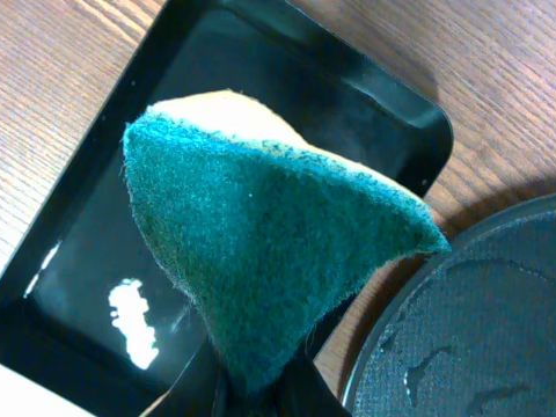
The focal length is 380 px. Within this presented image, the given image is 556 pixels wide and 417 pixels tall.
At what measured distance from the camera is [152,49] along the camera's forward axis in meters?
0.223

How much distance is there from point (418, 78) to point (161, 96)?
0.587 feet

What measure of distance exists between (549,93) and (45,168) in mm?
360

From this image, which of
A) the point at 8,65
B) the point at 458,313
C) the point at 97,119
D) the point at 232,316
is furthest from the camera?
the point at 458,313

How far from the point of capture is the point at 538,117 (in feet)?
0.931

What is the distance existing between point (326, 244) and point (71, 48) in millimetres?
252

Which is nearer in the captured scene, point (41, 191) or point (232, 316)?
point (232, 316)

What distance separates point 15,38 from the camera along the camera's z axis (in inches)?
9.26

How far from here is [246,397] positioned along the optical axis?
0.073 metres

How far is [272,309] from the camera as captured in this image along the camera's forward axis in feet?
0.229

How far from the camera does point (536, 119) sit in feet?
0.931

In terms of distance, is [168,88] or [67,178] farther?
[168,88]

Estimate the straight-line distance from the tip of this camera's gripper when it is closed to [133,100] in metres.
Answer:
0.196

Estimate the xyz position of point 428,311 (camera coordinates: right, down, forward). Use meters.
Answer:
(0.109, 0.075, 0.282)

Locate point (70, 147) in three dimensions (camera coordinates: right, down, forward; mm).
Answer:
(-142, -41, 245)

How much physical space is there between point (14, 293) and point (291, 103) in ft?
0.729

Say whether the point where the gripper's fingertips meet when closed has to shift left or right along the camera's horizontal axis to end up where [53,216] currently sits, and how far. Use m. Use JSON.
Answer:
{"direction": "left", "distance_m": 0.133}

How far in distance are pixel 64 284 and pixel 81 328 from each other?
34mm

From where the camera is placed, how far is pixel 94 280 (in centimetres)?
25.3

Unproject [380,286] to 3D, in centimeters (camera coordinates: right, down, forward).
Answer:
(7.4, 5.7, 28.1)

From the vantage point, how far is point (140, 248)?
0.256 meters

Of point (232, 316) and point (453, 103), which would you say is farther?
point (453, 103)

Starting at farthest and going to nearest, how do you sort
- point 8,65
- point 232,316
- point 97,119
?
1. point 8,65
2. point 97,119
3. point 232,316

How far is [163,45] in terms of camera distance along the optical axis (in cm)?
23.6

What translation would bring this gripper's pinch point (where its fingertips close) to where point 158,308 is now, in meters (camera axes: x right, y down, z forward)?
(-0.077, 0.037, 0.166)

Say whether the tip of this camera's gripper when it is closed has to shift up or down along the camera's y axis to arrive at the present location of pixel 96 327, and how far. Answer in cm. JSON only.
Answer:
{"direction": "down", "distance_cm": 5.0}

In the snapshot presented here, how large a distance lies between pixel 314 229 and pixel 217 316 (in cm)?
2.5
